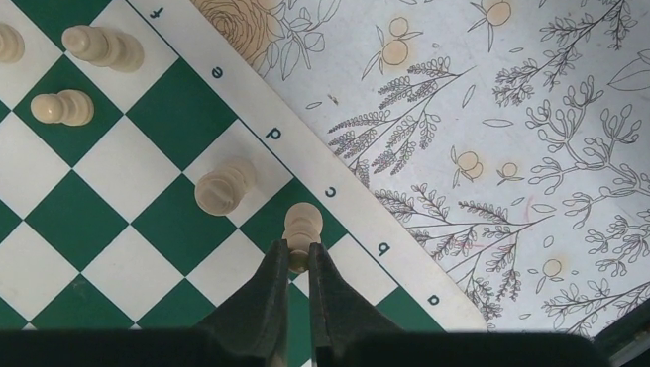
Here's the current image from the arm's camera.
Question: Depth of point [572, 225] from the viewer? Report lengths in cm. A rough figure will do. Format: JSON
Answer: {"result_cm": 21}

Question: Camera distance of point [297, 118]? Report lengths in cm. A rough figure will do. Format: JSON
Answer: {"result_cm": 19}

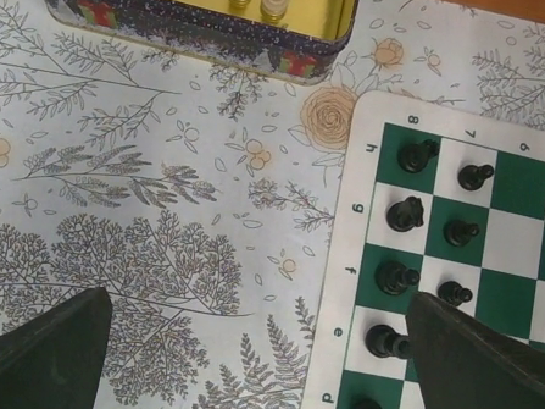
Question: Depth of point [204, 106] from the viewer? Report lengths in cm. A rough figure will do. Format: JSON
Answer: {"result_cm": 31}

Question: Camera distance of point [328, 276]? Report lengths in cm. A rough figure will do. Format: JSON
Answer: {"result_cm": 30}

